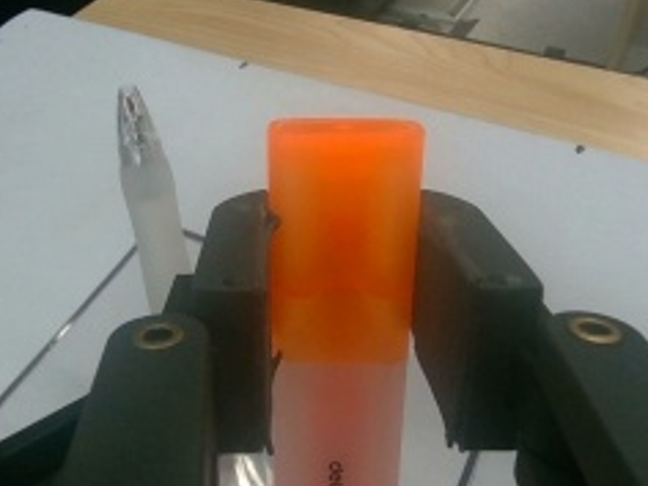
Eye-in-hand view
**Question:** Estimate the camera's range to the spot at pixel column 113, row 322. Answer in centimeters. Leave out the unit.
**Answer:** 24.8

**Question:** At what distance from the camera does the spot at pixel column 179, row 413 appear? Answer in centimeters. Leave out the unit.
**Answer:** 6.0

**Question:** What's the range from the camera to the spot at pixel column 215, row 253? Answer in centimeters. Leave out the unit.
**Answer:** 8.7

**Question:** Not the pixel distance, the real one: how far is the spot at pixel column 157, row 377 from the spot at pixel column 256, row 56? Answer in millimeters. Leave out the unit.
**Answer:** 374

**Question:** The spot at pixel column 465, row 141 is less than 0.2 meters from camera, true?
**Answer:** no

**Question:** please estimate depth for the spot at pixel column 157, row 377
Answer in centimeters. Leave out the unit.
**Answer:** 6.6

